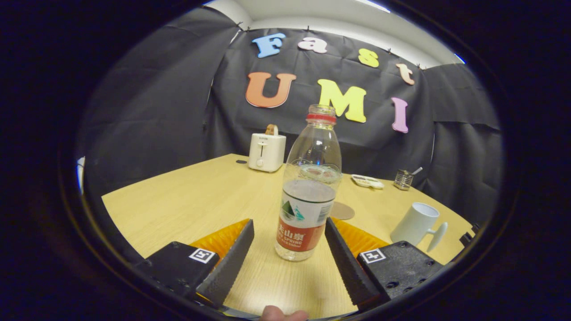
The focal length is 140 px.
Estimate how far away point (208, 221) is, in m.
0.226
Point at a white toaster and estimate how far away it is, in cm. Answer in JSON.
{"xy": [266, 144], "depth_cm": 59.6}
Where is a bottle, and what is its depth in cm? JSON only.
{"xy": [312, 173], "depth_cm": 13.4}
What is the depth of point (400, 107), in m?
0.751
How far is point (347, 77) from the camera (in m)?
0.788
